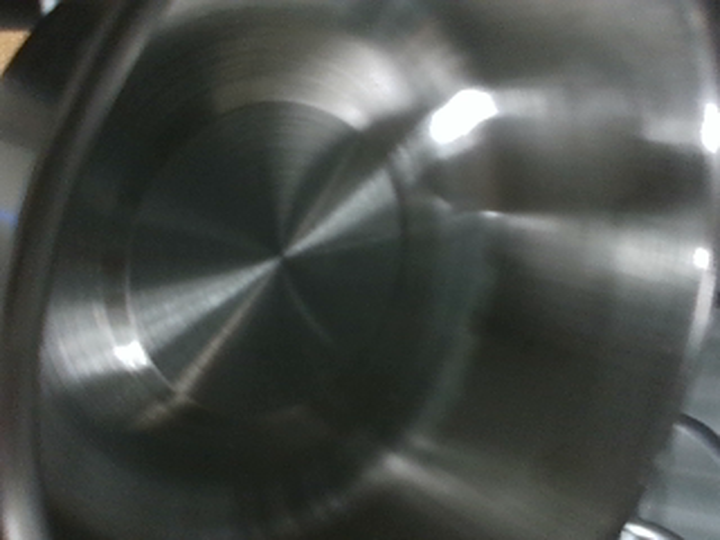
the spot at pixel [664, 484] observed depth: 187 mm.
